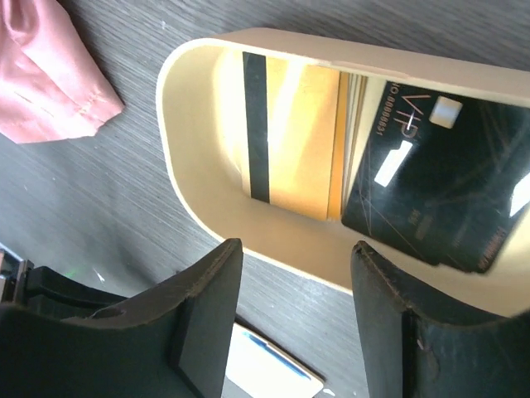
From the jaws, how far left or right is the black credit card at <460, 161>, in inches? right: 2.7in
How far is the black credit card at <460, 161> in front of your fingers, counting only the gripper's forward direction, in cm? 2.3cm
